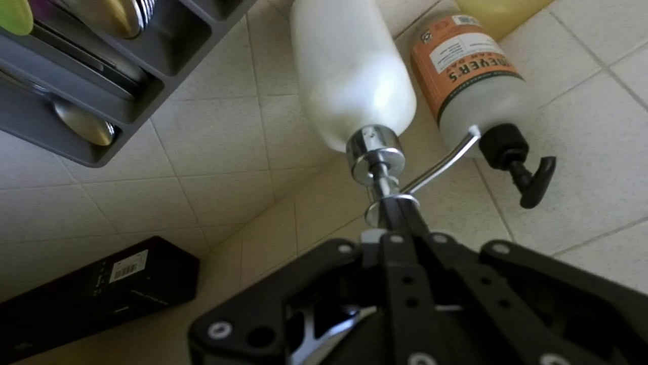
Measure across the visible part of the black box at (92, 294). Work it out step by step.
Actual size ≈ 10.2 cm
Edge pixels: (83, 267), (105, 330)
Size in the image = sqrt((105 - 83)^2 + (330 - 267)^2) = 67 px
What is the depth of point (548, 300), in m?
0.107
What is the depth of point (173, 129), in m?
0.377
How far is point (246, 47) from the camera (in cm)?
32.0
